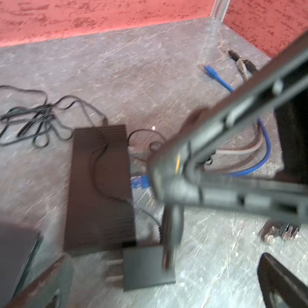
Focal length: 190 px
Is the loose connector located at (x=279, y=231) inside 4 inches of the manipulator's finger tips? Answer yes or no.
No
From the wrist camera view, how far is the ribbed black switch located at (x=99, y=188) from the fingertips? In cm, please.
13.4 centimeters
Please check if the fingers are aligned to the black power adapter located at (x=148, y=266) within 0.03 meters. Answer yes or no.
No
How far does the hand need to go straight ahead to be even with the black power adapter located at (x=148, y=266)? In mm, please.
54 millimeters
